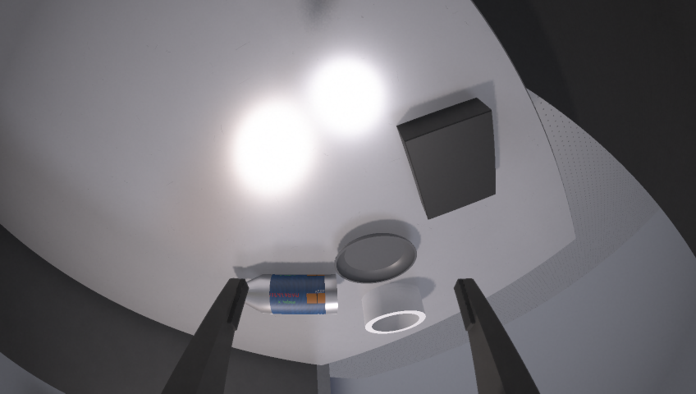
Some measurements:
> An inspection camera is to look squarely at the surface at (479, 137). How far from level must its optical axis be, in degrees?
90°
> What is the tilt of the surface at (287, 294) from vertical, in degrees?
27°
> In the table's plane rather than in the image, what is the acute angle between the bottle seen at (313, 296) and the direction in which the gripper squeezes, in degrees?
4°
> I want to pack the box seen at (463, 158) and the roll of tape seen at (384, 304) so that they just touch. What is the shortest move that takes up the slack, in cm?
16.7cm
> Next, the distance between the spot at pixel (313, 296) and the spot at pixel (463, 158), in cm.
23.2cm
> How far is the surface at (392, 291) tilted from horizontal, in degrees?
90°
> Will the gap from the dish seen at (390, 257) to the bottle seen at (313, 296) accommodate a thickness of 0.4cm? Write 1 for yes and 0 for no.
1
